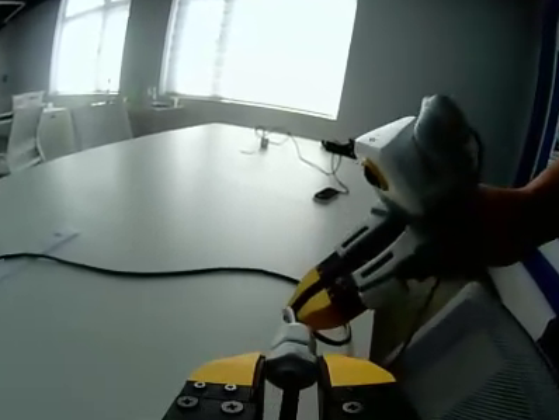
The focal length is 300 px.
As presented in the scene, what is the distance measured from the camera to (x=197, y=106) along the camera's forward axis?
2654 mm

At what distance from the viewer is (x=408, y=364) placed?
304mm

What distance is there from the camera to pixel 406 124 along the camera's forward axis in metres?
0.18

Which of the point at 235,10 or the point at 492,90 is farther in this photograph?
the point at 235,10

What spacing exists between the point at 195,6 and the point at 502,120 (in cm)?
292.7

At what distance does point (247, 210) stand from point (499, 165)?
2020mm

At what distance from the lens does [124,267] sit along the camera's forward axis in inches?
17.74

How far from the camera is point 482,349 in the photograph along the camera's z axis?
0.23 meters

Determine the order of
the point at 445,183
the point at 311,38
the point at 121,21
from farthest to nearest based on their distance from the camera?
the point at 121,21, the point at 311,38, the point at 445,183

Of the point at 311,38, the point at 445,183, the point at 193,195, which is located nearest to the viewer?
the point at 445,183

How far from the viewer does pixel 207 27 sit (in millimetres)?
2447

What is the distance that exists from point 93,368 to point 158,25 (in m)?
3.36

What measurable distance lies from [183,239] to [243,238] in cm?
12.4

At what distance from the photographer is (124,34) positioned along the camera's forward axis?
9.009ft

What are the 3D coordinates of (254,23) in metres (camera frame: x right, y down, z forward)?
(-0.233, -1.673, 2.283)

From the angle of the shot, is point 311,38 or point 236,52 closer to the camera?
point 311,38

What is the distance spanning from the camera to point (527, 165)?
1525mm

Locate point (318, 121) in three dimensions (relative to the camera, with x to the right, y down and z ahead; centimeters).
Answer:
(30.1, -70.2, 226.9)

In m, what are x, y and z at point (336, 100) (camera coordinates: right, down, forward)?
(0.454, -0.893, 2.273)

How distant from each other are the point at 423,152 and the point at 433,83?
211.2 centimetres

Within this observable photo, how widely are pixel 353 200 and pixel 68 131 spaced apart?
3.33 meters

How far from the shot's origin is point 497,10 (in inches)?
54.27

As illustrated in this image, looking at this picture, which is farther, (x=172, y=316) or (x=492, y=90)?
(x=492, y=90)
